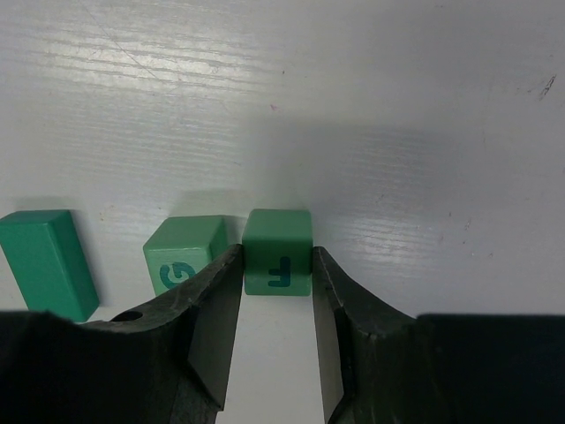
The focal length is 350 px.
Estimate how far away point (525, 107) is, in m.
0.148
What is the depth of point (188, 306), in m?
0.083
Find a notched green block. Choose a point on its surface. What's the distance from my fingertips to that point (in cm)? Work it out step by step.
Where the fingertips would meet: pixel (276, 254), depth ≈ 14.9 cm
Notched green block: pixel (277, 236), depth ≈ 14.8 cm
Forward = object depth - fingertip depth = 14.8 - 14.9 = -0.1 cm
Right of the fingertips ≈ 0.0 cm
Down from the fingertips ≈ -0.8 cm
Distance = √(forward² + right² + down²) = √((-0.1)² + 0.0² + (-0.8)²) = 0.8 cm
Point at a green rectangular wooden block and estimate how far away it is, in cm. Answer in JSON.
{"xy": [40, 243], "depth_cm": 16.4}
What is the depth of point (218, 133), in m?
0.156
